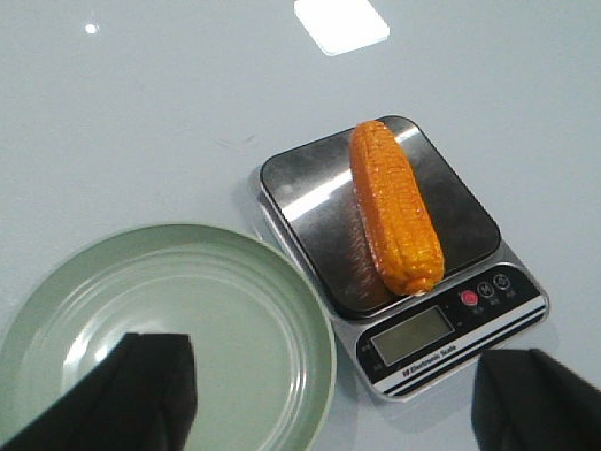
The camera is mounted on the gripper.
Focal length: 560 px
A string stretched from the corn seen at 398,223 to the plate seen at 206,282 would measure 140mm.
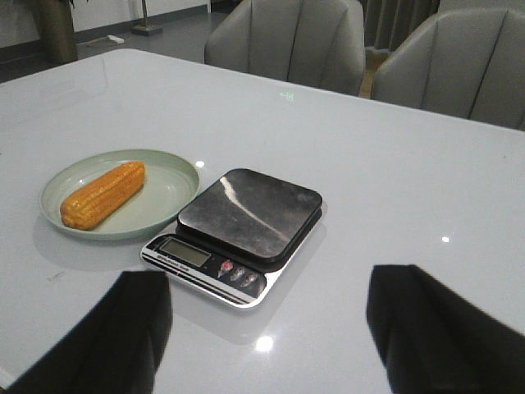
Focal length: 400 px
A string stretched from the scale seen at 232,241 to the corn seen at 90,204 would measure 177mm.
